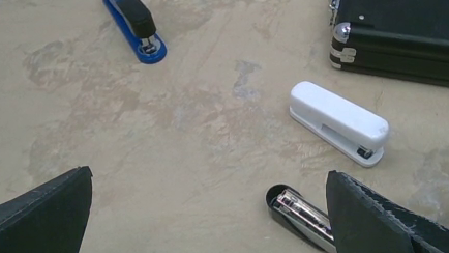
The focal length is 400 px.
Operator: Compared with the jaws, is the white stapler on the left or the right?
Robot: right
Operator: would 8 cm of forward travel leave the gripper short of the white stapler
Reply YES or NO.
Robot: YES
